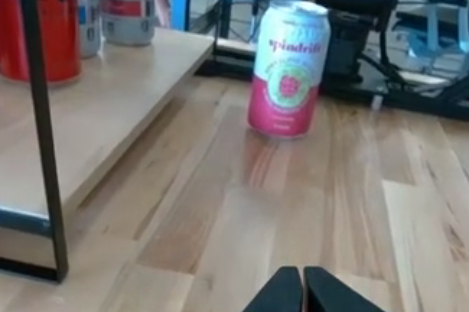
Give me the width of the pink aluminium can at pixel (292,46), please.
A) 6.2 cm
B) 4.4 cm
A
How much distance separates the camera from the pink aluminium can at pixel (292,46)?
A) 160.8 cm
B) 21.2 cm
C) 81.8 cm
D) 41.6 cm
D
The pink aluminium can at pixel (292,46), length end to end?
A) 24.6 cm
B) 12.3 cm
B
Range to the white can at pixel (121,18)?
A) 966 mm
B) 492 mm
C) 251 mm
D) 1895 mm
B
